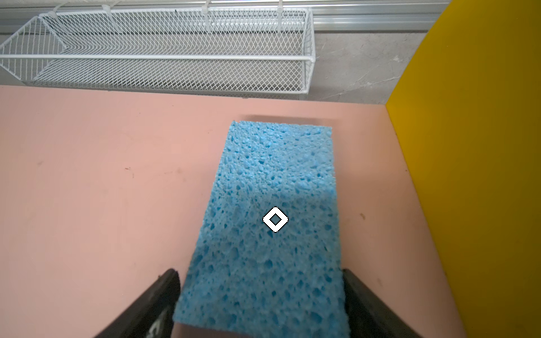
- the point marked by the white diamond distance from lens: 3.8 inches
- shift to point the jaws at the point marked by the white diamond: Right by 0.4 inches, up by 0.9 inches
